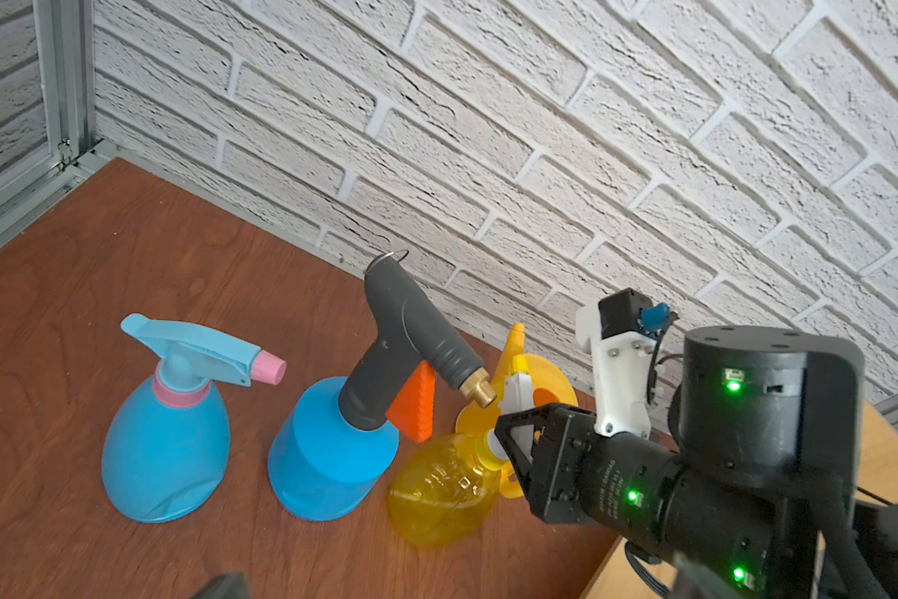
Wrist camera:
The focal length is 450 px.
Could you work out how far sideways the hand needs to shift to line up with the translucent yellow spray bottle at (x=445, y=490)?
0.018 meters to the left
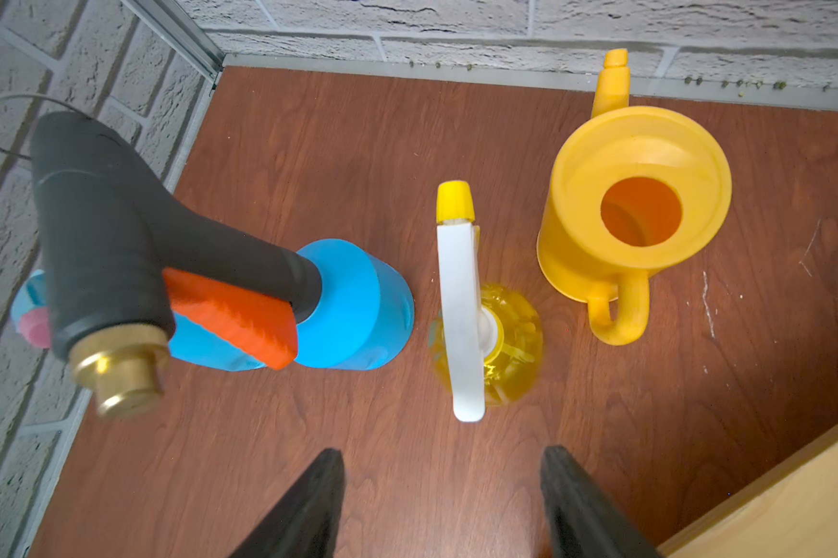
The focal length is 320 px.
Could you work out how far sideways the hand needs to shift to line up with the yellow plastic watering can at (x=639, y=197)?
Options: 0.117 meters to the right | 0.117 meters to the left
0.117 meters to the right
